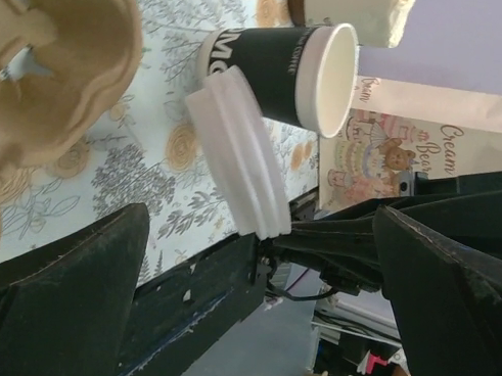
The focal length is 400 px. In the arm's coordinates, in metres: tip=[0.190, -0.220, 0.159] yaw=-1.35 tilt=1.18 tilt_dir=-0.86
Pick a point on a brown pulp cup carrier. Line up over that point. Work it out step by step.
Brown pulp cup carrier: at (76, 16)
Spot straight below the gripper: (15, 152)
Offset right in the picture ≈ 0.036 m
Offset up in the picture ≈ 0.064 m
Picture right, in the arm's axes = (cos(yaw), sin(yaw)) = (cos(-1.35), sin(-1.35)) = (0.219, -0.976)
Picture up, in the arm's axes = (-sin(yaw), cos(yaw)) = (0.976, 0.219)
Move = offset right · picture right + offset up · picture up = 0.036 · (0.219, -0.976) + 0.064 · (0.976, 0.219) = (0.070, -0.021) m
New position = tip + move = (0.190, -0.220) + (0.070, -0.021) = (0.260, -0.241) m
Length of the move = √(0.070² + (-0.021)²) = 0.073 m
Lined up before the move (within 0.02 m)? 0.073 ≥ 0.02, so no
